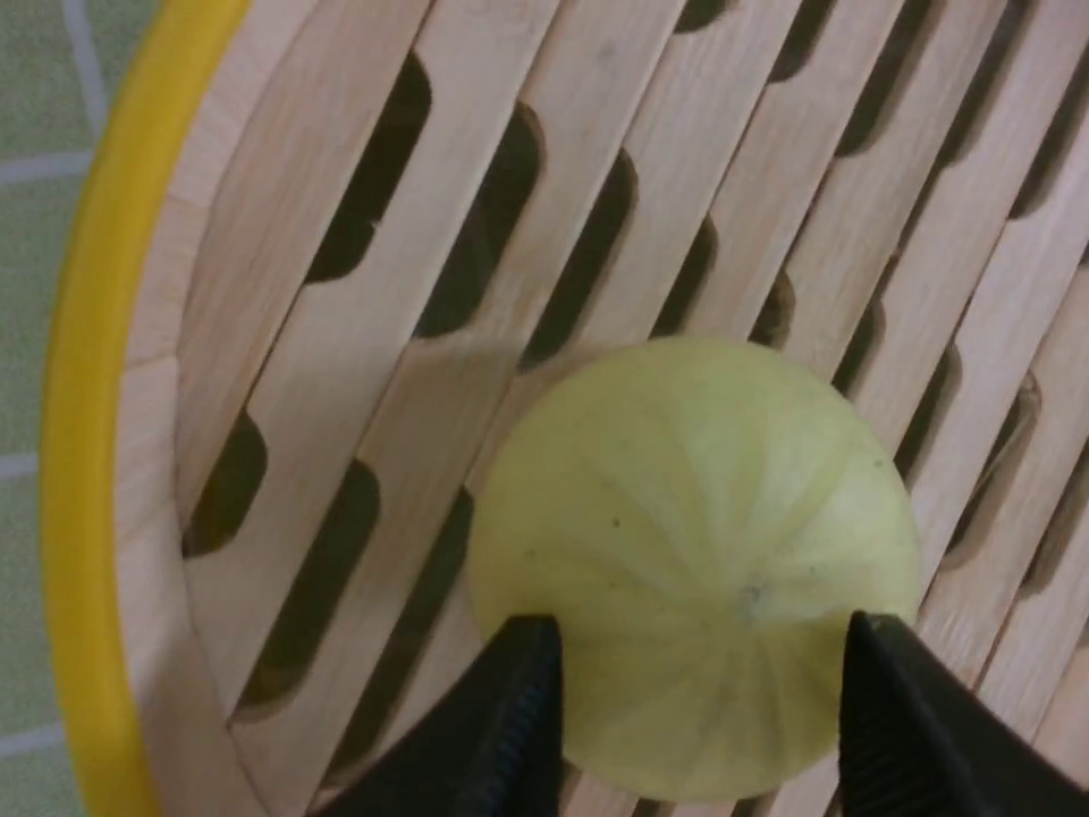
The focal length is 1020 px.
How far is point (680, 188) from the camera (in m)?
0.135
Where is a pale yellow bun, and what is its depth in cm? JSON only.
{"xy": [693, 535], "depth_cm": 11.5}
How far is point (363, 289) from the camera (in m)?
0.125
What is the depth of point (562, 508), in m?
0.117
